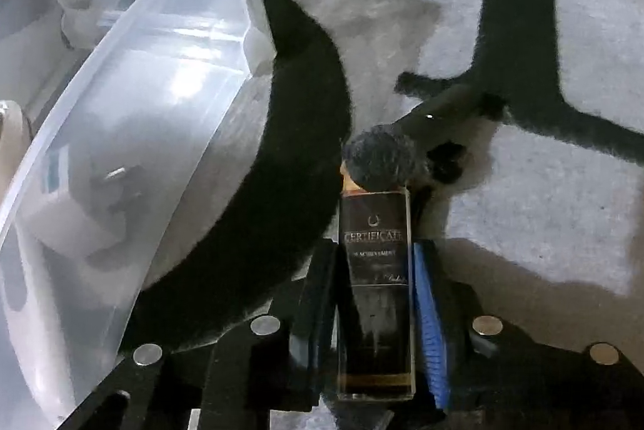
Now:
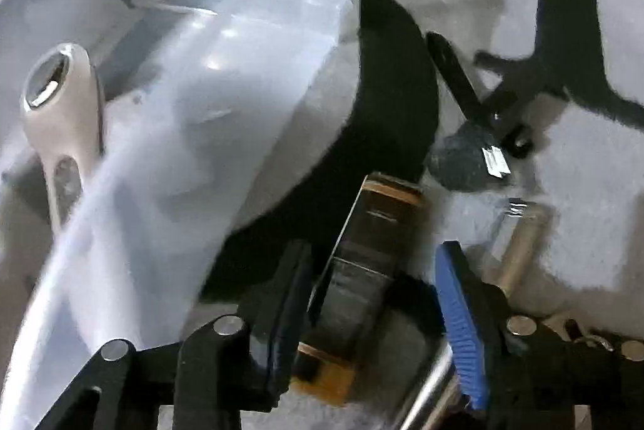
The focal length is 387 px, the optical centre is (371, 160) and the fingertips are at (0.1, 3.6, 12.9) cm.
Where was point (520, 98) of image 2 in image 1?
[451, 123]
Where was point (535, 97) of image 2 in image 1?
[471, 120]
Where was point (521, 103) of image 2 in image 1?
[453, 128]
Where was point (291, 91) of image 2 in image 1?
[200, 136]
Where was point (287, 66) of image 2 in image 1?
[197, 107]
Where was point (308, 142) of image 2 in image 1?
[214, 192]
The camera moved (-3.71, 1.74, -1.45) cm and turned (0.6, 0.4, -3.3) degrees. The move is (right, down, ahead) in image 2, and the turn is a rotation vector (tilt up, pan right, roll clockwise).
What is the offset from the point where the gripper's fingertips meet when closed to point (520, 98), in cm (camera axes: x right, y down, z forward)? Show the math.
In image 1: (451, 123)
Lens distortion: too large to triangulate
Depth: about 14.8 cm
Right of the camera: about 6.1 cm
Down from the camera: about -2.5 cm
Offset = (right, down, depth) - fingertips = (6.1, -2.5, 14.8) - (0.1, 3.6, 12.9) = (6.0, -6.1, 1.9) cm
Would the fingertips close on that exact spot? no
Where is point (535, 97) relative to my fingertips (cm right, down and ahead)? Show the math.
In image 1: (471, 120)
Lens distortion: too large to triangulate
Depth: about 16.5 cm
Right of the camera: about 7.5 cm
Down from the camera: about -2.9 cm
Offset = (right, down, depth) - fingertips = (7.5, -2.9, 16.5) - (0.1, 3.6, 12.9) = (7.4, -6.5, 3.6) cm
Would the fingertips close on that exact spot? no
